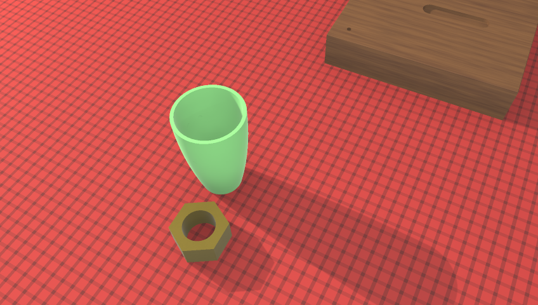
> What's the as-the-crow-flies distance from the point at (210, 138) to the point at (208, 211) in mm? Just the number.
62
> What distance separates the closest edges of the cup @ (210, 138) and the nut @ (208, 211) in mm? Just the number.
13
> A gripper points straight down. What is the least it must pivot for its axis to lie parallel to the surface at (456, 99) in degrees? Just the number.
0
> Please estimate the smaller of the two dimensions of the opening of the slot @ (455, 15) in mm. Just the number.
14
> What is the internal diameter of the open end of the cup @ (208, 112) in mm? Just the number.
48
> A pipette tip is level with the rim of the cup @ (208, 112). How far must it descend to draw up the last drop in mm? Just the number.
74
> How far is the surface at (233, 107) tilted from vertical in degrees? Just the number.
3
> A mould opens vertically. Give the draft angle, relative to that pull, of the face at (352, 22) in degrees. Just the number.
90
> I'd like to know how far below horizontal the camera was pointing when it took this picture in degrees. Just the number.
54
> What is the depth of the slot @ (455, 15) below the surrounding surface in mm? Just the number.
4
